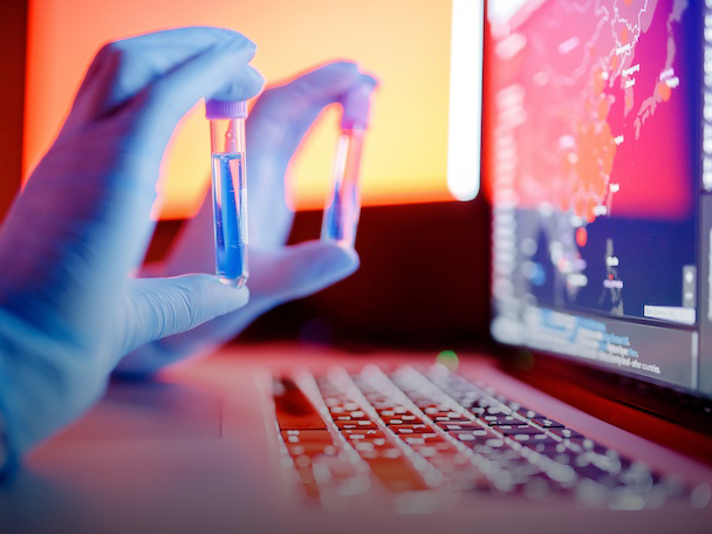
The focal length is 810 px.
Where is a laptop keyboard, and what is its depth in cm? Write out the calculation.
Pixel: (446, 443)
Edge pixels: (278, 415), (706, 488)
Size in pixels = sqrt((706 - 278)**2 + (488 - 415)**2) = 434 px
Actual size ~ 16.1 cm
Depth = focal length * actual size / size in pixels = 810 * 16.1 / 434 = 30.0 cm
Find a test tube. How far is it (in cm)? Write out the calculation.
Pixel: (228, 189)
Edge pixels: (226, 102), (233, 285)
Size in pixels = sqrt((233 - 226)**2 + (285 - 102)**2) = 183 px
Actual size ~ 8.2 cm
Depth = focal length * actual size / size in pixels = 810 * 8.2 / 183 = 36.3 cm
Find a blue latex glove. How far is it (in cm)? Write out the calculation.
Pixel: (91, 239)
Edge pixels: (11, 460), (193, 28)
Size in pixels = sqrt((193 - 11)**2 + (460 - 28)**2) = 469 px
Actual size ~ 18.4 cm
Depth = focal length * actual size / size in pixels = 810 * 18.4 / 469 = 31.8 cm
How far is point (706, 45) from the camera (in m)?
0.32
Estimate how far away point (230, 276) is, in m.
0.38
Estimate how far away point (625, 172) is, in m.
0.36
